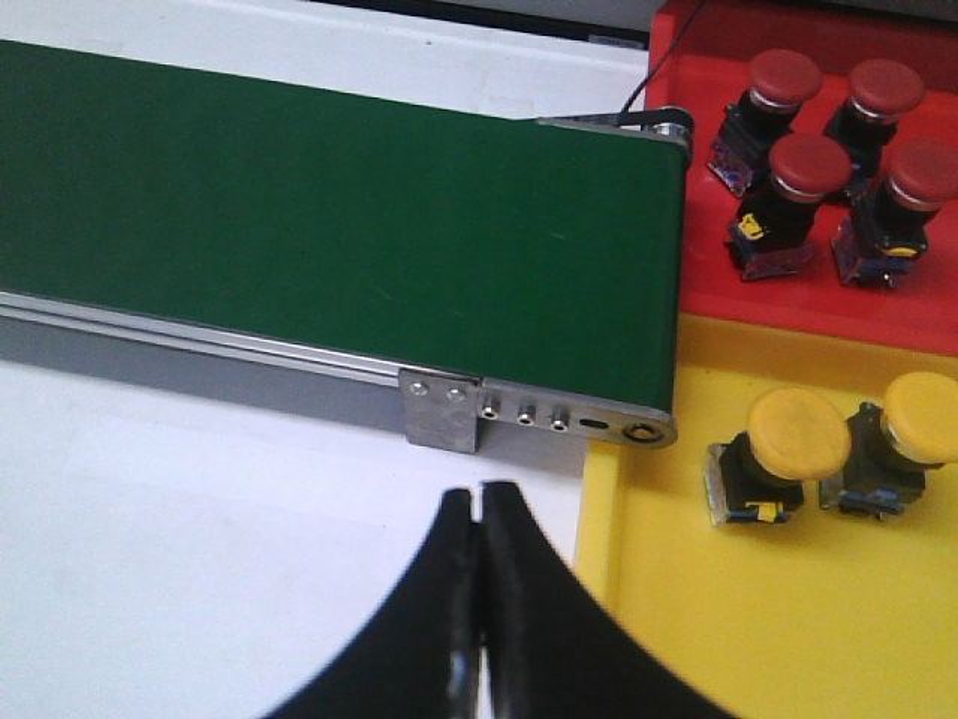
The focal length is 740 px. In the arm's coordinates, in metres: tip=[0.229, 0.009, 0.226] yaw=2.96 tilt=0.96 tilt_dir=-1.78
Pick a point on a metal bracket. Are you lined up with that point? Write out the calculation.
Metal bracket: pixel (440, 403)
Going straight down, the gripper lands: below the image
Gap right in the image ≈ -0.013 m
Gap up in the image ≈ 0.117 m
Image right, in the arm's axes = (cos(yaw), sin(yaw)) = (cos(2.96), sin(2.96)) = (-0.984, 0.181)
Image up, in the arm's axes = (-sin(yaw), cos(yaw)) = (-0.181, -0.984)
Move = gap right × image right + gap up × image up = -0.013 × (-0.984, 0.181) + 0.117 × (-0.181, -0.984) = (-0.008, -0.117) m
Target = tip + move = (0.229, 0.009) + (-0.008, -0.117) = (0.221, -0.108) m
Distance to move = √((-0.008)² + (-0.117)²) = 0.117 m
Lined up (within 0.02 m)? 0.117 ≥ 0.02, so no
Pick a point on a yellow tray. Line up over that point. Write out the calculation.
Yellow tray: pixel (819, 614)
Going straight down, the gripper lands: below the image
Gap right in the image ≈ 0.148 m
Gap up in the image ≈ 0.042 m
Image right, in the arm's axes = (cos(yaw), sin(yaw)) = (cos(2.96), sin(2.96)) = (-0.984, 0.181)
Image up, in the arm's axes = (-sin(yaw), cos(yaw)) = (-0.181, -0.984)
Move = gap right × image right + gap up × image up = 0.148 × (-0.984, 0.181) + 0.042 × (-0.181, -0.984) = (-0.153, -0.015) m
Target = tip + move = (0.229, 0.009) + (-0.153, -0.015) = (0.076, -0.006) m
Distance to move = √((-0.153)² + (-0.015)²) = 0.154 m
Lined up already (within 0.02 m)? 0.154 ≥ 0.02, so no
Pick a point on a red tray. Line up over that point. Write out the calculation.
Red tray: pixel (913, 315)
Going straight down, the gripper lands: below the image
Gap right in the image ≈ 0.237 m
Gap up in the image ≈ 0.196 m
Image right, in the arm's axes = (cos(yaw), sin(yaw)) = (cos(2.96), sin(2.96)) = (-0.984, 0.181)
Image up, in the arm's axes = (-sin(yaw), cos(yaw)) = (-0.181, -0.984)
Move = gap right × image right + gap up × image up = 0.237 × (-0.984, 0.181) + 0.196 × (-0.181, -0.984) = (-0.269, -0.150) m
Target = tip + move = (0.229, 0.009) + (-0.269, -0.150) = (-0.040, -0.141) m
Distance to move = √((-0.269)² + (-0.150)²) = 0.308 m
Lined up already (within 0.02 m)? 0.308 ≥ 0.02, so no
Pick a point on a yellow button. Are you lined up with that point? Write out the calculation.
Yellow button: pixel (800, 438)
Going straight down, the gripper lands: below the image
Gap right in the image ≈ 0.121 m
Gap up in the image ≈ 0.086 m
Image right, in the arm's axes = (cos(yaw), sin(yaw)) = (cos(2.96), sin(2.96)) = (-0.984, 0.181)
Image up, in the arm's axes = (-sin(yaw), cos(yaw)) = (-0.181, -0.984)
Move = gap right × image right + gap up × image up = 0.121 × (-0.984, 0.181) + 0.086 × (-0.181, -0.984) = (-0.135, -0.063) m
Target = tip + move = (0.229, 0.009) + (-0.135, -0.063) = (0.094, -0.054) m
Distance to move = √((-0.135)² + (-0.063)²) = 0.149 m
Lined up (within 0.02 m)? 0.149 ≥ 0.02, so no
